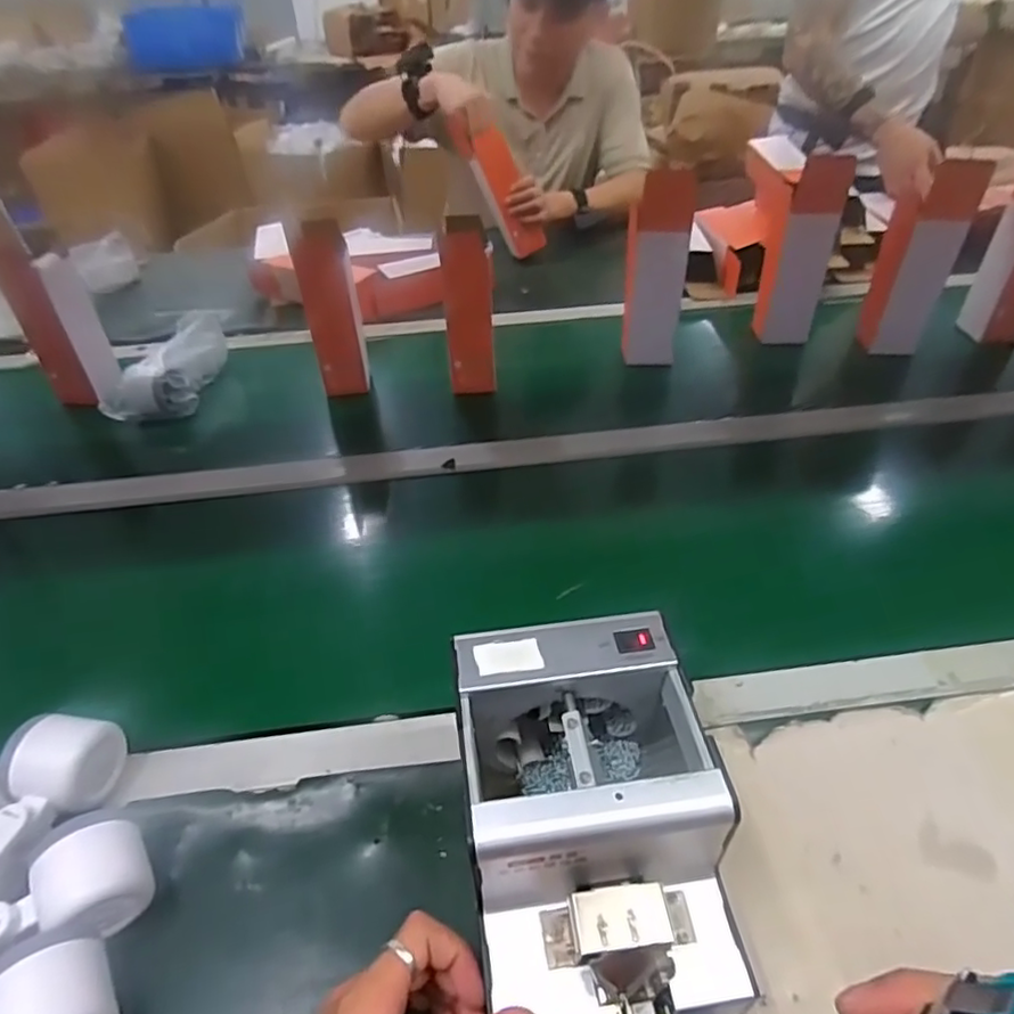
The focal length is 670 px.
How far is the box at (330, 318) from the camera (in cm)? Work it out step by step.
Endpoints: (312, 220), (351, 395)
True size ≈ 21.7 cm
Size in the image = sqrt((351 - 312)^2 + (395 - 220)^2) = 179 px
Depth = focal length * true size / size in the image = 670 * 21.7 / 179 = 81.2 cm
